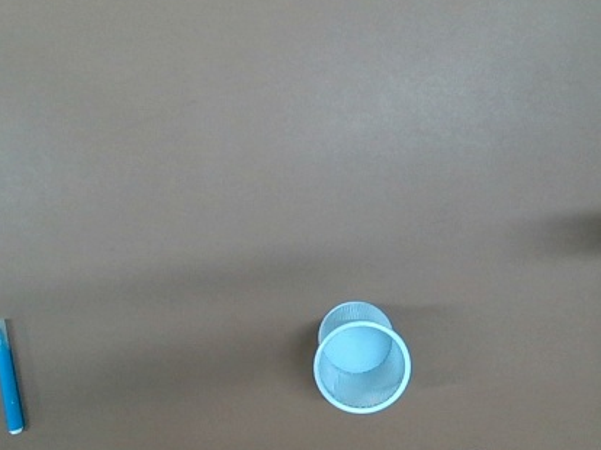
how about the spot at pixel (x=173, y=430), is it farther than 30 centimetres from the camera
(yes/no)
Yes

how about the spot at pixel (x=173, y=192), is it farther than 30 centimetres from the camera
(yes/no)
Yes

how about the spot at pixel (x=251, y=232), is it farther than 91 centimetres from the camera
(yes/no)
No

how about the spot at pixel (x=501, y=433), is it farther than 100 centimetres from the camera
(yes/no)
No

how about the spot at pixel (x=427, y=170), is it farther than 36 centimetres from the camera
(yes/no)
Yes

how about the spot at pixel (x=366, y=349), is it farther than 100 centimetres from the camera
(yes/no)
No

